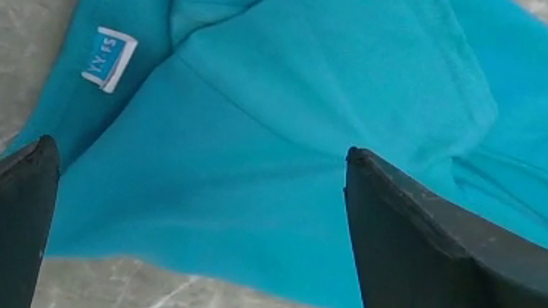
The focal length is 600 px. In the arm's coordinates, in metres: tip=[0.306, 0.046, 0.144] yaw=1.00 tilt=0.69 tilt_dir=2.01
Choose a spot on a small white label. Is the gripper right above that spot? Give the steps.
Small white label: pixel (107, 55)
Going straight down, the gripper lands at: (95, 43)
Offset right in the image ≈ 0.005 m
Offset up in the image ≈ -0.005 m
Image right, in the arm's axes = (cos(yaw), sin(yaw)) = (cos(1.00), sin(1.00)) = (0.540, 0.841)
Image up, in the arm's axes = (-sin(yaw), cos(yaw)) = (-0.841, 0.540)
Move = offset right × image right + offset up × image up = 0.005 × (0.540, 0.841) + (-0.005) × (-0.841, 0.540) = (0.007, 0.002) m
New position = tip + move = (0.306, 0.046) + (0.007, 0.002) = (0.313, 0.048) m
Length of the move = √(0.007² + 0.002²) = 0.007 m
Lined up (within 0.02 m)? 0.007 < 0.02, so yes
